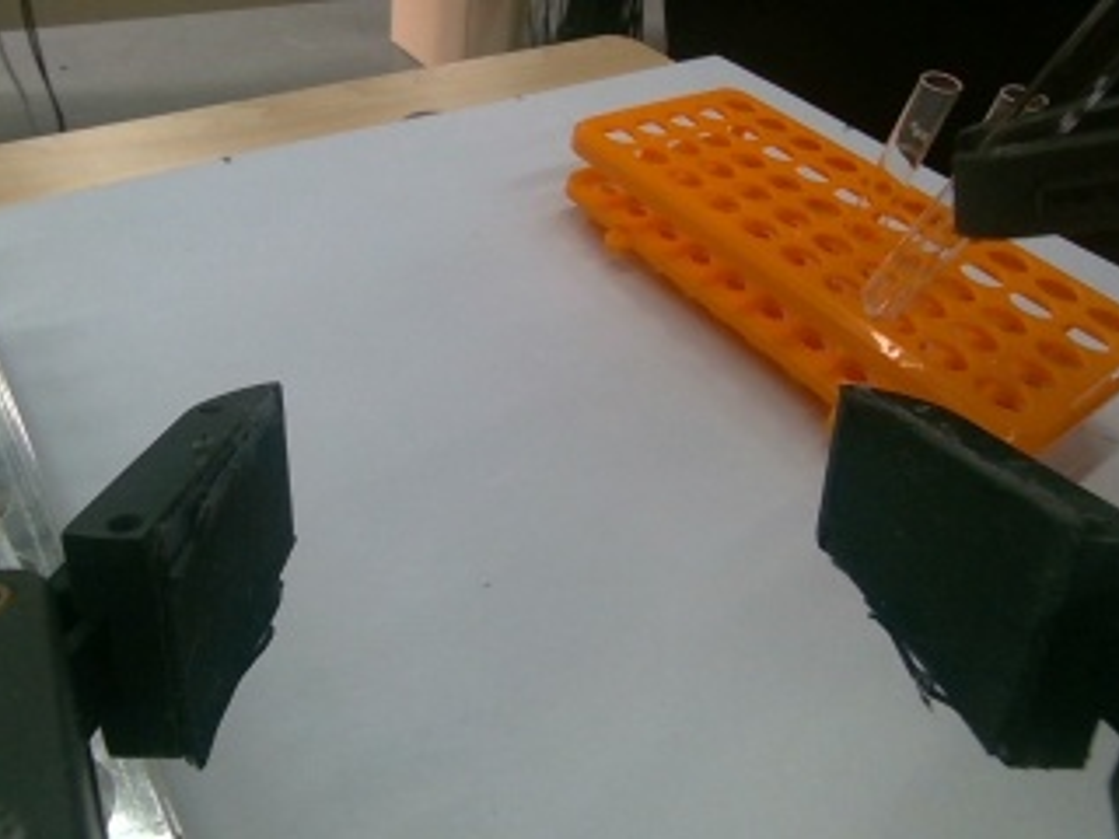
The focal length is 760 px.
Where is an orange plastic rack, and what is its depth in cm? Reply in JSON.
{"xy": [722, 194], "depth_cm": 33.9}
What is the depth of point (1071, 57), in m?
0.19
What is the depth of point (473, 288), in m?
0.35
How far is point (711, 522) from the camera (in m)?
0.27
